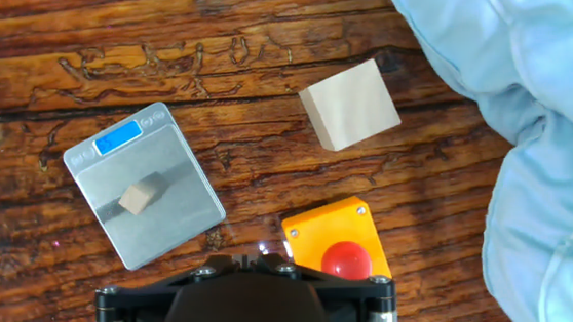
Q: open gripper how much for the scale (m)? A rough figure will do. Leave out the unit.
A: 0.10
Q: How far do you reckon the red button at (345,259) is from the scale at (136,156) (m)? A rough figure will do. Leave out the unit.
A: 0.20
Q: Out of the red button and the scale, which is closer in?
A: red button
